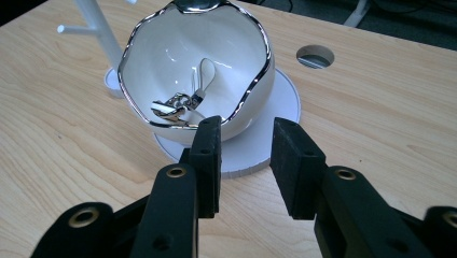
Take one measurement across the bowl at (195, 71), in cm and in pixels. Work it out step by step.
Real size ≈ 13.0 cm
Edge pixels: (118, 73), (274, 73)
Size in the image = 274 - 118 = 156 px
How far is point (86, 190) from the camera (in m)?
0.236
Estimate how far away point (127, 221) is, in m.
0.065
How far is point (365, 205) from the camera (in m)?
0.058
